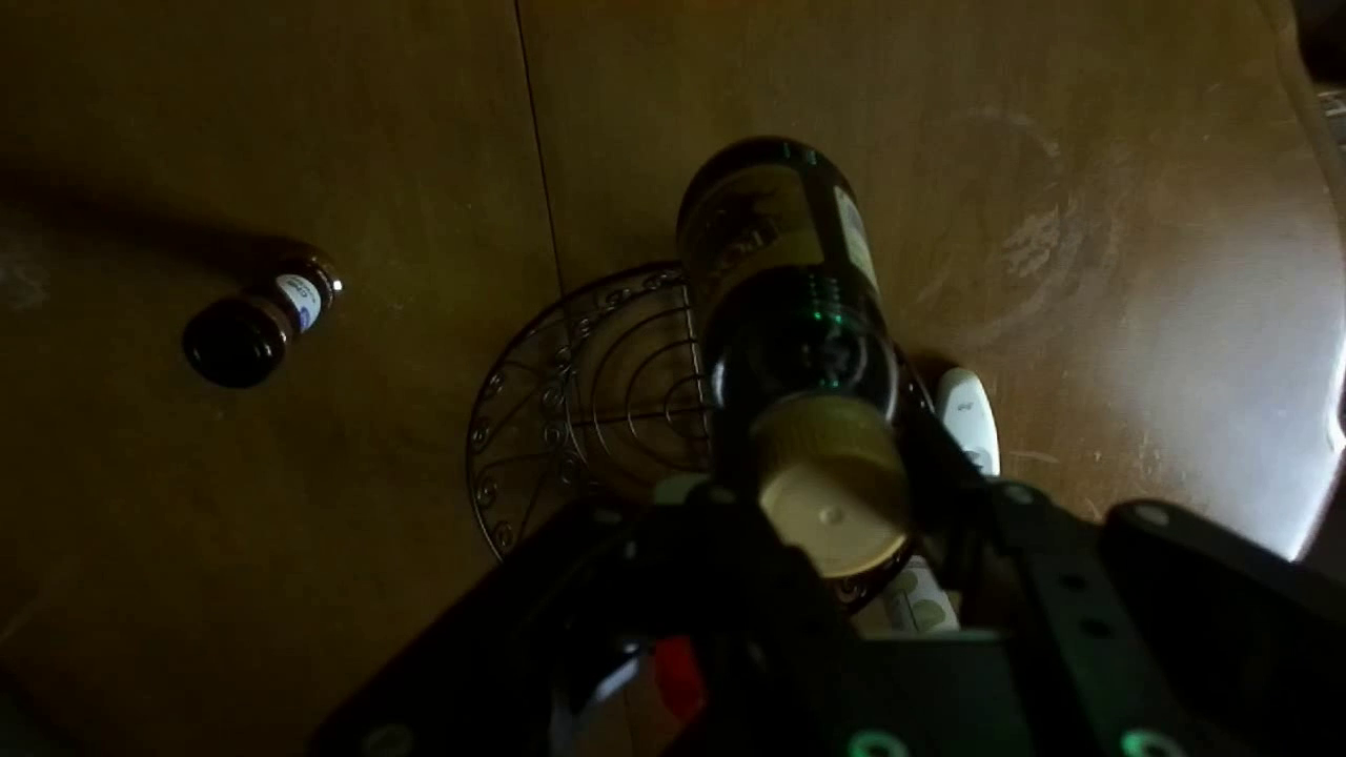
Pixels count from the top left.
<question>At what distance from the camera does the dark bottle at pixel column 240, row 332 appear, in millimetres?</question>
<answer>437</answer>
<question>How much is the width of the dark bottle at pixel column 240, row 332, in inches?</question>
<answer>2</answer>
